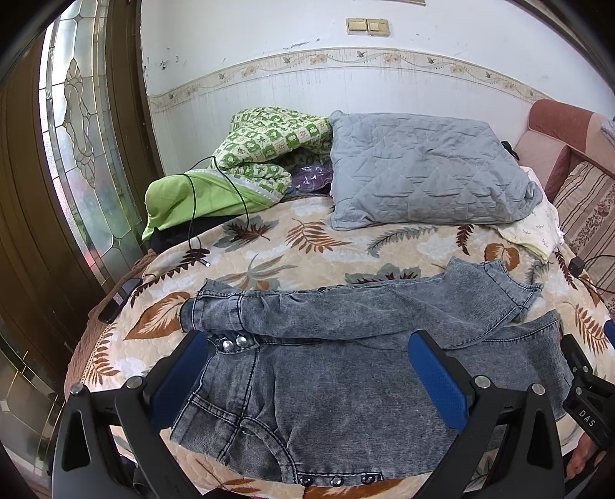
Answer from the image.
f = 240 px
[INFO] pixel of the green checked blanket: 261,154
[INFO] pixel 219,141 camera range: 97 centimeters
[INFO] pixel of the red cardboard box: not visible
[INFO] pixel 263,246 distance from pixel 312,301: 27 centimeters
